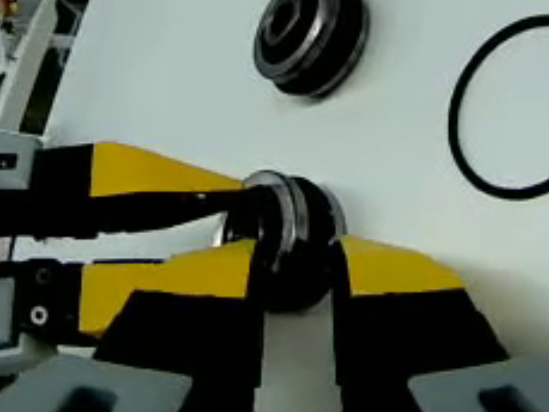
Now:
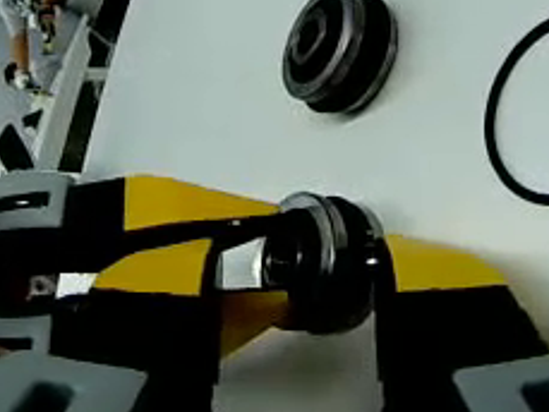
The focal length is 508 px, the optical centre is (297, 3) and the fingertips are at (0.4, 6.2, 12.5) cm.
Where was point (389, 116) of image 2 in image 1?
[356, 102]
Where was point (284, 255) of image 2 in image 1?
[245, 230]
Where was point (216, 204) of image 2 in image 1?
[182, 176]
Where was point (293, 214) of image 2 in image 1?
[257, 191]
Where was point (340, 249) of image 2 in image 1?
[300, 228]
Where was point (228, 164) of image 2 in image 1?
[192, 136]
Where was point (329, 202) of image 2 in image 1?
[293, 182]
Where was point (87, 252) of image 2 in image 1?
[54, 217]
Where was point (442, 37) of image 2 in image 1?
[411, 29]
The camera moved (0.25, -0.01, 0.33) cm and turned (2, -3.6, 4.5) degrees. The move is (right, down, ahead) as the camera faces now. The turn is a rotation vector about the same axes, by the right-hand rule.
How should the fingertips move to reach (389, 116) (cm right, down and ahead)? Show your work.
In image 1: (356, 102)
Lens distortion: small
Without the rotation = (356, 102) rotated by (-2, 3.6, -4.5) degrees = (398, 115)
Disparity in x = 398 - 389 = 9 px, too small to triangulate
Depth by eye ≈ 15.3 cm
Right of the camera ≈ 2.9 cm
Down from the camera ≈ 3.5 cm
Offset = (right, down, depth) - fingertips = (2.9, 3.5, 15.3) - (0.4, 6.2, 12.5) = (2.5, -2.7, 2.8) cm
Between the fingers? no
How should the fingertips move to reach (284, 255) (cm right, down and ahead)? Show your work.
In image 1: (245, 230)
Lens distortion: too large to triangulate
Depth by eye ≈ 13.2 cm
Right of the camera ≈ -0.4 cm
Down from the camera ≈ 7.2 cm
Offset = (right, down, depth) - fingertips = (-0.4, 7.2, 13.2) - (0.4, 6.2, 12.5) = (-0.8, 1.0, 0.7) cm
Between the fingers? maybe
